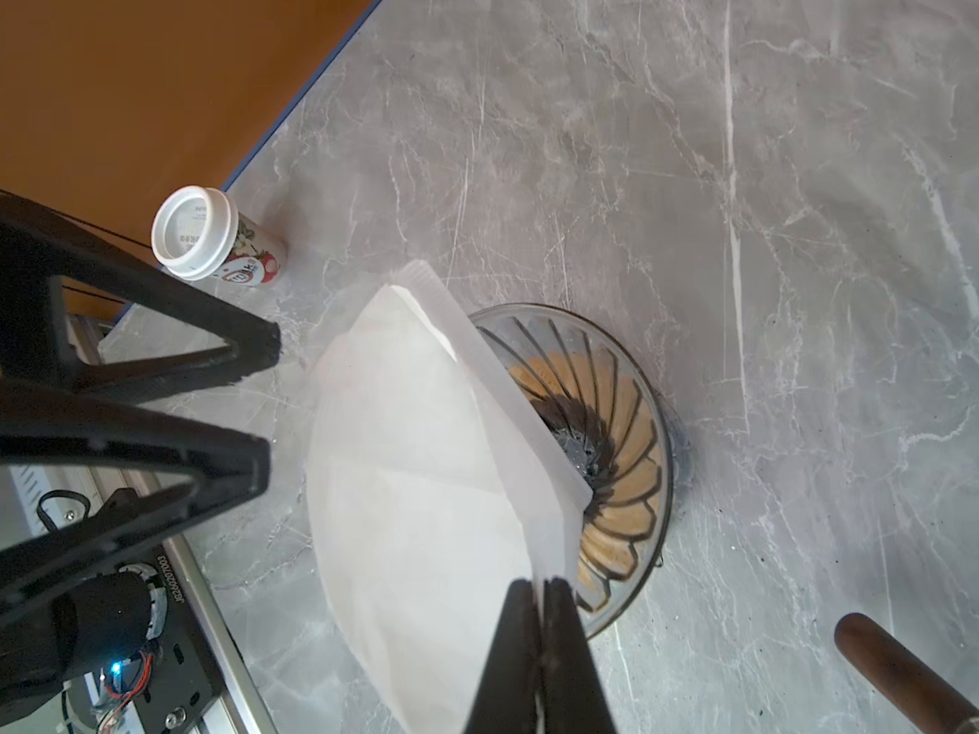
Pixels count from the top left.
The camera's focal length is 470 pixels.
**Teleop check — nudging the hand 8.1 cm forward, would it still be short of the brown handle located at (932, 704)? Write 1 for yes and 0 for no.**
0

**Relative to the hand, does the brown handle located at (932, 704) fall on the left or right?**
right

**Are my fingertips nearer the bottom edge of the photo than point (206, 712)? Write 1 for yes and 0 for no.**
0

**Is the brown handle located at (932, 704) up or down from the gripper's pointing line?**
down

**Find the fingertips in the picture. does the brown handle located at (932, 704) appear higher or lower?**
lower

